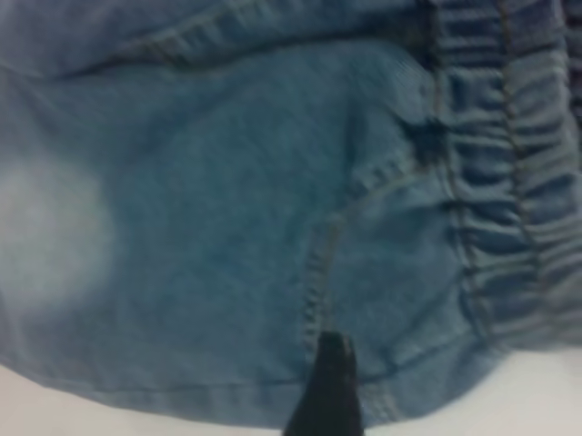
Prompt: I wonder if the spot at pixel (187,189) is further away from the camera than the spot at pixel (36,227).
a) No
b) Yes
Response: a) No

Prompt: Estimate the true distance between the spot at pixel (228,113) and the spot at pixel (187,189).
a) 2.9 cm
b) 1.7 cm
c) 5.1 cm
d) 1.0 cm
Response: c) 5.1 cm

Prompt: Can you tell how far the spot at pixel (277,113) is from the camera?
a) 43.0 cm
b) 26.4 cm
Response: b) 26.4 cm

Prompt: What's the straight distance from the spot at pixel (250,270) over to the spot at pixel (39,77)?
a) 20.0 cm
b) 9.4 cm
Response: a) 20.0 cm

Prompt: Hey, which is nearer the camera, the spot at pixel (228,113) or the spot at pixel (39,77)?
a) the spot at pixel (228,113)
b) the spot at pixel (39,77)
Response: a) the spot at pixel (228,113)

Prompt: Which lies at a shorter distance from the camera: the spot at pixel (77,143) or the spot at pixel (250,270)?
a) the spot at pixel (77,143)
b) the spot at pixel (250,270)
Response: b) the spot at pixel (250,270)

